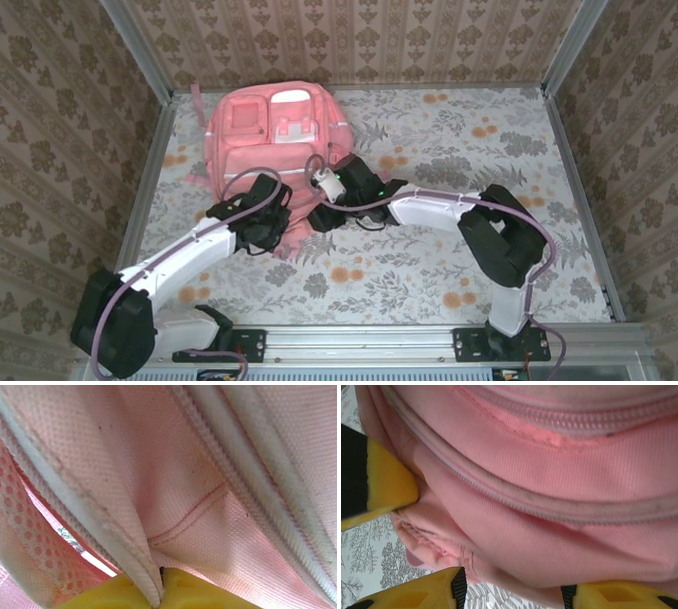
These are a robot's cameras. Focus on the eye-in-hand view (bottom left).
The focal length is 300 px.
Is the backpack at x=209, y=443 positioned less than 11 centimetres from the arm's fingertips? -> Yep.
